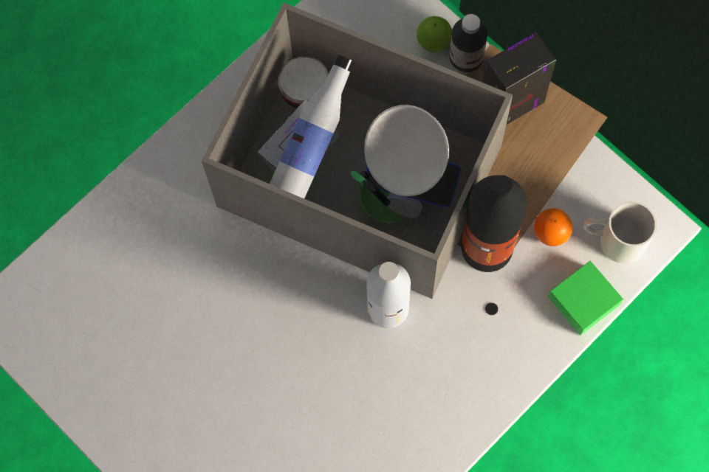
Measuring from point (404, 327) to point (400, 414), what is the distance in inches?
5.70

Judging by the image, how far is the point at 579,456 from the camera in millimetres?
3027

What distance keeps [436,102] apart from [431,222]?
0.667 ft

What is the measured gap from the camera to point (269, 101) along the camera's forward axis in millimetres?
2449

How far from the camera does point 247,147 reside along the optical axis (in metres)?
2.431

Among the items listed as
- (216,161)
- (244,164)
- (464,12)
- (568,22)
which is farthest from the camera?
(464,12)

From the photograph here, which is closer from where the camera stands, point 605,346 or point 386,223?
point 386,223

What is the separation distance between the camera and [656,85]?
2865 mm

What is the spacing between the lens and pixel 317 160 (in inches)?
88.44

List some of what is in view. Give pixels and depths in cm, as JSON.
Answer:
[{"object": "bolt", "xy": [377, 192], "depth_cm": 228.8}]

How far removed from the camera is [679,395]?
3.063 meters

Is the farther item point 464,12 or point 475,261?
point 464,12

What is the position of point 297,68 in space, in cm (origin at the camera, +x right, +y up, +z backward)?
(-9.5, 27.8, -236.1)

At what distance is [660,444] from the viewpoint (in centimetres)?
303.2

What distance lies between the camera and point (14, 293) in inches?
94.32

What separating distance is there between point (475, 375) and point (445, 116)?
1.455ft

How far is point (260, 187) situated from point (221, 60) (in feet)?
3.812

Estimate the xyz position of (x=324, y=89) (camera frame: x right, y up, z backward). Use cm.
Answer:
(-4.7, 23.0, -224.3)
